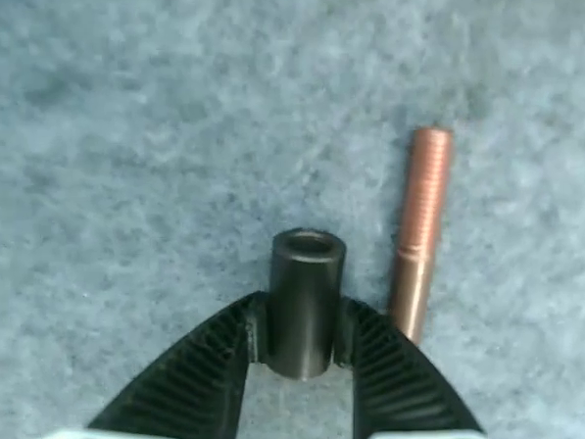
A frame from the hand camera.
Input: quick q: the copper-coloured bolt at column 421, row 223 under 0.08 metres from the cam?
Output: No.
Input: How far is the short black sleeve at column 307, row 292 from me, looking through this camera? Tell me briefly.
Output: Estimated at 0.102 metres.
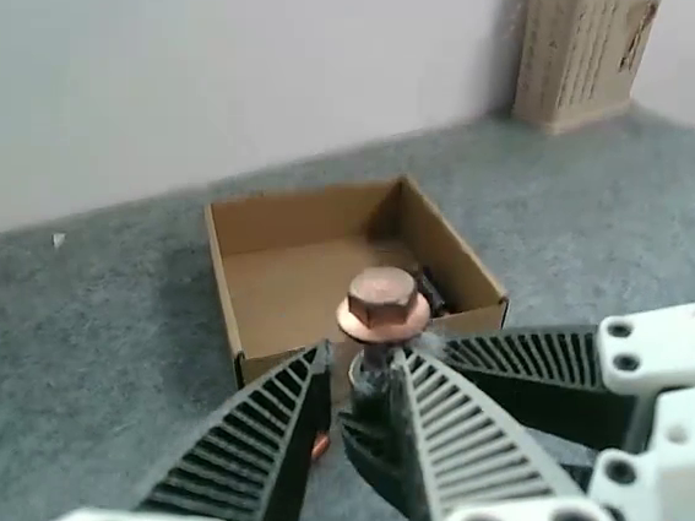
Input: quick q: the point at column 661, row 125 under 1 metre from the cam?
Output: Yes.
Input: How far is the point at column 266, row 4 from me, looking through this camera? Tell me briefly.
Output: Estimated at 0.453 metres.
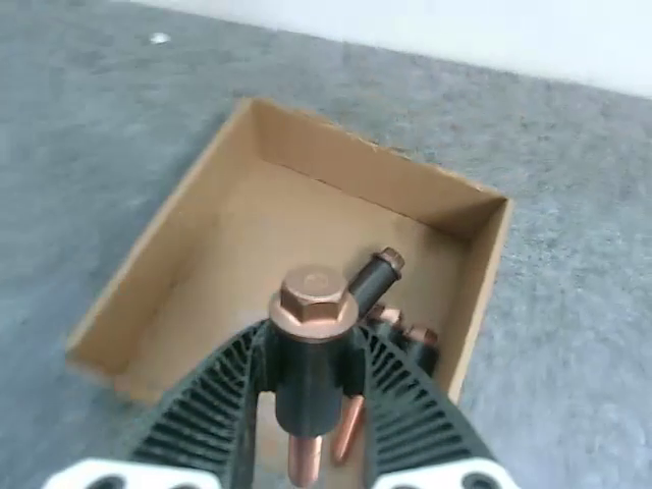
Input: quick q: the cardboard box at column 352, row 158 under 0.1 metres from the cam?
Output: No.
Input: How far is the point at column 594, row 77 from me, looking through this camera? Tell me briefly.
Output: Estimated at 0.341 metres.
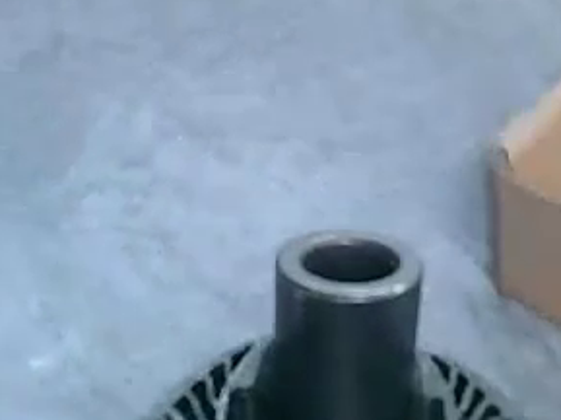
Input: quick q: the point at column 105, row 240 under 0.2 metres from the cam?
Output: No.
Input: How far is the sleeve at column 344, row 335 from me, looking through this camera? Tell me briefly.
Output: Estimated at 0.107 metres.
